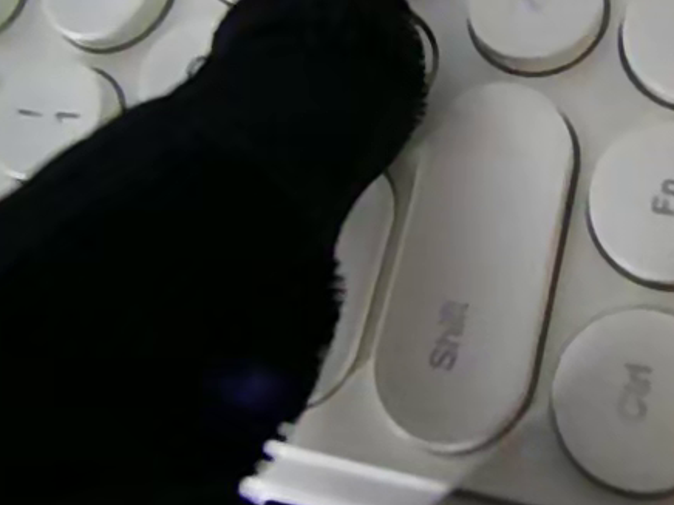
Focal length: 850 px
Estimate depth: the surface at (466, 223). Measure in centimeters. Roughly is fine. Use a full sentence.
Along the camera's viewing axis, the surface at (466, 223) is 11 centimeters out.

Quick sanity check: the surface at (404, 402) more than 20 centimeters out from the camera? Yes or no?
no

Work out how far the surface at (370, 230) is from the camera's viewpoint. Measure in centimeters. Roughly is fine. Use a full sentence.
Relative to the camera, the surface at (370, 230) sits at a depth of 11 centimeters.

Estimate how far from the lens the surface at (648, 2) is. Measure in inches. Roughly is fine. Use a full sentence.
Looking through the camera, the surface at (648, 2) is about 4 inches away.

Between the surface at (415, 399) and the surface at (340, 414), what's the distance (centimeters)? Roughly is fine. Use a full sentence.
From the surface at (415, 399) to the surface at (340, 414) it is 1 centimeter.

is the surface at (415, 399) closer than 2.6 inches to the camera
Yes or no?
no

